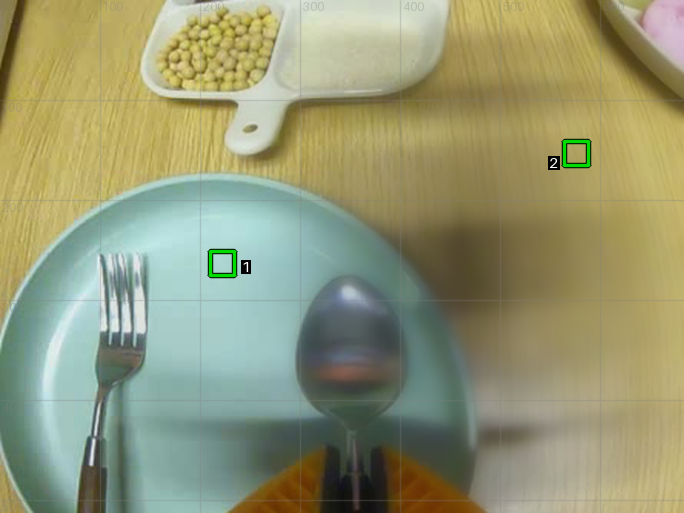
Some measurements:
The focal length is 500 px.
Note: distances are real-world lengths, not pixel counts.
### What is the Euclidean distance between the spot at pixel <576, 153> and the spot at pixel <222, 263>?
16.3 cm

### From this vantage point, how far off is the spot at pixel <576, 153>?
20.2 cm

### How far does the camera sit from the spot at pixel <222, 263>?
20.6 cm

